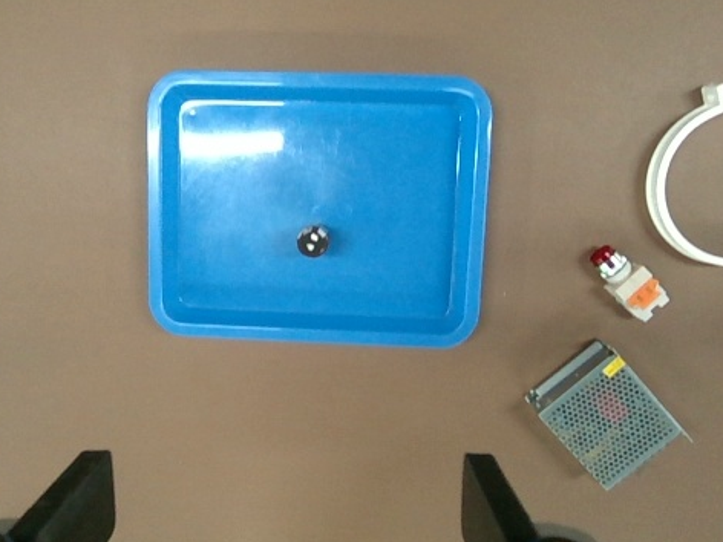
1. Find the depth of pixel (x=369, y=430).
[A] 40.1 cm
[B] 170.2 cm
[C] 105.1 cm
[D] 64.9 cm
D
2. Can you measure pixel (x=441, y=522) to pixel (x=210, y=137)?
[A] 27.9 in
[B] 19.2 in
B
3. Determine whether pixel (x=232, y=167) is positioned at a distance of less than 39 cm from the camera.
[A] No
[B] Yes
A
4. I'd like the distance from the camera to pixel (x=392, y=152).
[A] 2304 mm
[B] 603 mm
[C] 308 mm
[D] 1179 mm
B
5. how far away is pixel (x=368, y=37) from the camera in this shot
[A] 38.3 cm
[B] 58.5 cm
B
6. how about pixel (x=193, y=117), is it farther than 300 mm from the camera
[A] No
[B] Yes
B
